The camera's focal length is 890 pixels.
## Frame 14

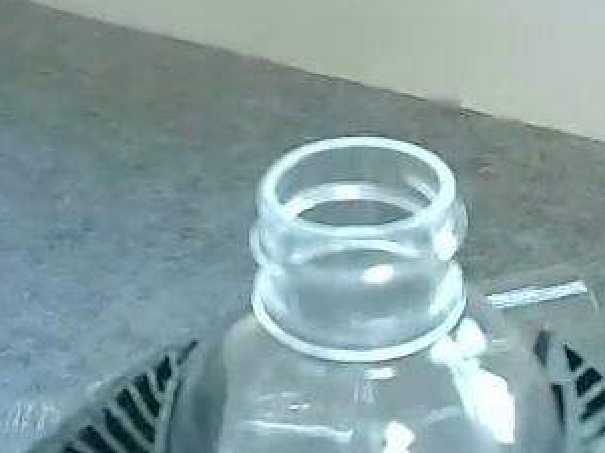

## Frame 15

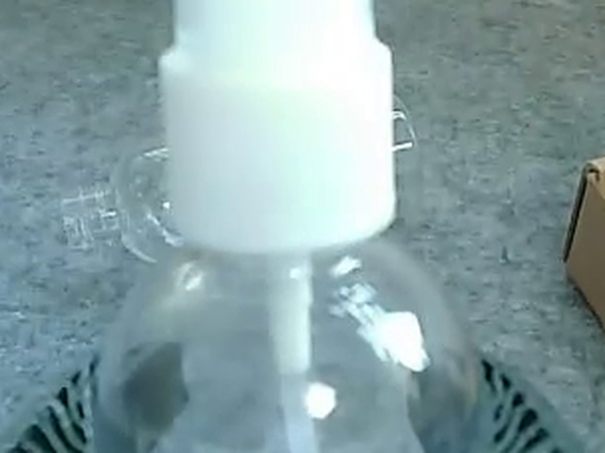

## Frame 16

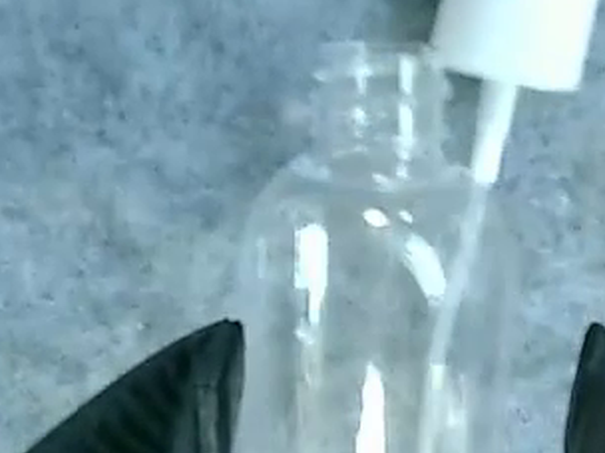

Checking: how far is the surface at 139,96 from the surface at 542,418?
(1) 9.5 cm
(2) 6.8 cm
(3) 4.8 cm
(1)
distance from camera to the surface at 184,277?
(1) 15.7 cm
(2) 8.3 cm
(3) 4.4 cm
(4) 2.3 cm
(1)
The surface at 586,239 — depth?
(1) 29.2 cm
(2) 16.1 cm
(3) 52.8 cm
(2)
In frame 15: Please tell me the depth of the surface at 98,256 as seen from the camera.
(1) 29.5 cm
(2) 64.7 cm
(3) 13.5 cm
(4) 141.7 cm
(1)
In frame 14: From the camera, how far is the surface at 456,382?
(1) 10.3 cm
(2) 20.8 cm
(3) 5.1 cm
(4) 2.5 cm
(1)
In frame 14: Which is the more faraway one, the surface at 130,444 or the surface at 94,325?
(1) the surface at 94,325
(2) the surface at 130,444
(1)
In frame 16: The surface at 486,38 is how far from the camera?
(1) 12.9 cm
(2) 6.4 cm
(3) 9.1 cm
(1)
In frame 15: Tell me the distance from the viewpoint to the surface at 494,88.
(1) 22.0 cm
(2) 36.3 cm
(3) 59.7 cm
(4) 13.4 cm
(2)
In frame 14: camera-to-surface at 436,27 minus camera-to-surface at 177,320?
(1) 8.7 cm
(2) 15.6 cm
(2)
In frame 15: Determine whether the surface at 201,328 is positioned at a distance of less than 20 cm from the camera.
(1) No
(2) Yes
(2)
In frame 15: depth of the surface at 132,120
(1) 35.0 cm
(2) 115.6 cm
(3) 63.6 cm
(1)
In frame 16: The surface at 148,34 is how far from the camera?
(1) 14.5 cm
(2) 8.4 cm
(1)
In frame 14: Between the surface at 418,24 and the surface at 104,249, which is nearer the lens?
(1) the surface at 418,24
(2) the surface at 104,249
(2)
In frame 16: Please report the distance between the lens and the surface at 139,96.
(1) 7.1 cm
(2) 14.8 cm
(2)
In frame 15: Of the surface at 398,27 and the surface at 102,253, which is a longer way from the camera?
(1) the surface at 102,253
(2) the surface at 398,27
(2)
